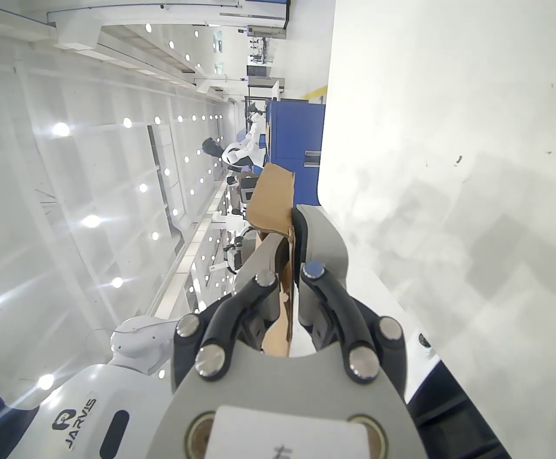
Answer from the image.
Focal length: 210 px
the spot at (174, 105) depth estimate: 6.19 metres
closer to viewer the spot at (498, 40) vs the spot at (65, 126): The spot at (498, 40)
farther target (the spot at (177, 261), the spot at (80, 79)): The spot at (177, 261)
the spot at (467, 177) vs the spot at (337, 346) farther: The spot at (467, 177)
